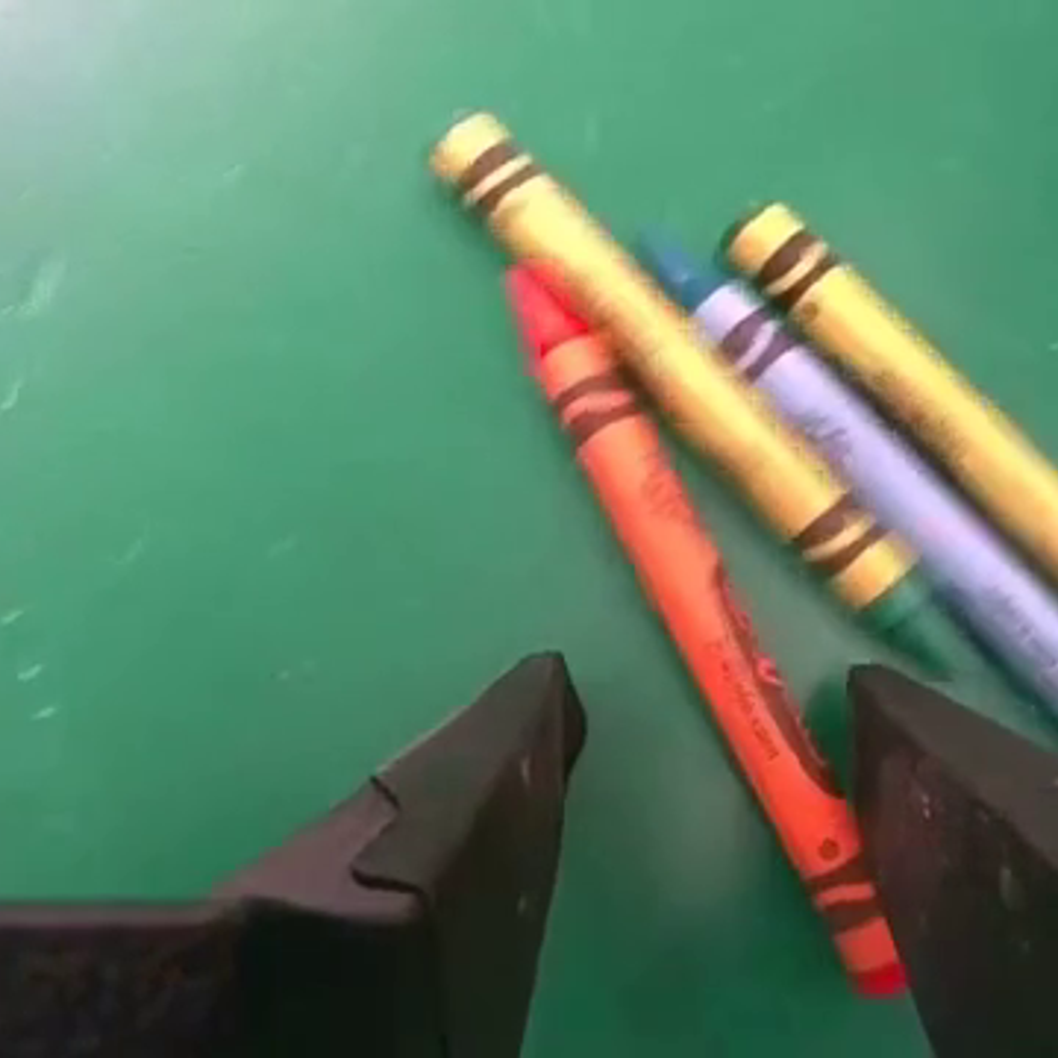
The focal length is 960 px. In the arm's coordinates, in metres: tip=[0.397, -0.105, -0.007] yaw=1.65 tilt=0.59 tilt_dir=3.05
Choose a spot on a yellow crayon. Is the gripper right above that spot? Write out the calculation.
Yellow crayon: at (671, 371)
Spot straight below the gripper: (707, 703)
Error right in the picture ≈ -0.005 m
Error up in the picture ≈ 0.038 m
Picture right, in the arm's axes = (cos(yaw), sin(yaw)) = (cos(1.65), sin(1.65)) = (-0.079, 0.997)
Picture up, in the arm's axes = (-sin(yaw), cos(yaw)) = (-0.997, -0.079)
Move = error right × picture right + error up × picture up = -0.005 × (-0.079, 0.997) + 0.038 × (-0.997, -0.079) = (-0.037, -0.008) m
Goal = tip + move = (0.397, -0.105) + (-0.037, -0.008) = (0.360, -0.113) m
Distance to move = √((-0.037)² + (-0.008)²) = 0.038 m
Lined up (within 0.02 m)? 0.038 ≥ 0.02, so no
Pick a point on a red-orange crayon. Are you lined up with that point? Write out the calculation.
Red-orange crayon: at (697, 601)
Spot straight below the gripper: (707, 703)
Error right in the picture ≈ -0.003 m
Error up in the picture ≈ 0.011 m
Picture right, in the arm's axes = (cos(yaw), sin(yaw)) = (cos(1.65), sin(1.65)) = (-0.079, 0.997)
Picture up, in the arm's axes = (-sin(yaw), cos(yaw)) = (-0.997, -0.079)
Move = error right × picture right + error up × picture up = -0.003 × (-0.079, 0.997) + 0.011 × (-0.997, -0.079) = (-0.011, -0.004) m
Goal = tip + move = (0.397, -0.105) + (-0.011, -0.004) = (0.386, -0.109) m
Distance to move = √((-0.011)² + (-0.004)²) = 0.012 m
Lined up (within 0.02 m)? 0.012 < 0.02, so yes
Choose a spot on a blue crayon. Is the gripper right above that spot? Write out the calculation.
Blue crayon: at (936, 545)
Spot straight below the gripper: (707, 703)
Error right in the picture ≈ 0.024 m
Error up in the picture ≈ 0.017 m
Picture right, in the arm's axes = (cos(yaw), sin(yaw)) = (cos(1.65), sin(1.65)) = (-0.079, 0.997)
Picture up, in the arm's axes = (-sin(yaw), cos(yaw)) = (-0.997, -0.079)
Move = error right × picture right + error up × picture up = 0.024 × (-0.079, 0.997) + 0.017 × (-0.997, -0.079) = (-0.019, 0.023) m
Goal = tip + move = (0.397, -0.105) + (-0.019, 0.023) = (0.378, -0.082) m
Distance to move = √((-0.019)² + 0.023²) = 0.030 m
Lined up (within 0.02 m)? 0.030 ≥ 0.02, so no
